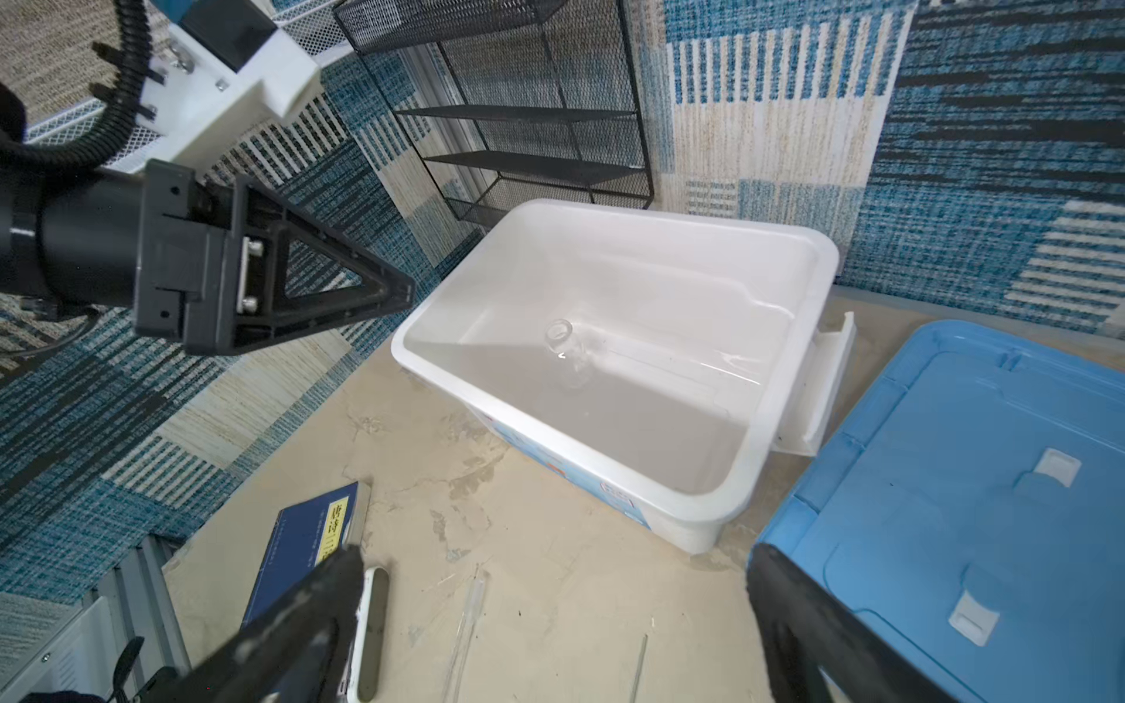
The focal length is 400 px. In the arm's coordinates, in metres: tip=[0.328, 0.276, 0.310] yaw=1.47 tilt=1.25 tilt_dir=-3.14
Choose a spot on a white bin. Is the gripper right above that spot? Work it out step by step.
White bin: pixel (689, 299)
Spot straight below the gripper: (666, 695)
Offset right in the image ≈ 0.088 m
Offset up in the image ≈ 0.286 m
Image right, in the arm's axes = (cos(yaw), sin(yaw)) = (cos(1.47), sin(1.47)) = (0.101, 0.995)
Image up, in the arm's axes = (-sin(yaw), cos(yaw)) = (-0.995, 0.101)
Move = offset right × image right + offset up × image up = 0.088 × (0.101, 0.995) + 0.286 × (-0.995, 0.101) = (-0.276, 0.116) m
New position = tip + move = (0.328, 0.276) + (-0.276, 0.116) = (0.052, 0.392) m
Distance to move = √((-0.276)² + 0.116²) = 0.299 m
Lined up (within 0.02 m)? 0.299 ≥ 0.02, so no
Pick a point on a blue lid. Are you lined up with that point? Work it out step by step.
Blue lid: pixel (951, 516)
Spot straight below the gripper: (666, 695)
Offset right in the image ≈ 0.237 m
Offset up in the image ≈ 0.092 m
Image right, in the arm's axes = (cos(yaw), sin(yaw)) = (cos(1.47), sin(1.47)) = (0.101, 0.995)
Image up, in the arm's axes = (-sin(yaw), cos(yaw)) = (-0.995, 0.101)
Move = offset right × image right + offset up × image up = 0.237 × (0.101, 0.995) + 0.092 × (-0.995, 0.101) = (-0.068, 0.245) m
New position = tip + move = (0.328, 0.276) + (-0.068, 0.245) = (0.260, 0.521) m
Distance to move = √((-0.068)² + 0.245²) = 0.254 m
Lined up (within 0.02 m)? 0.254 ≥ 0.02, so no
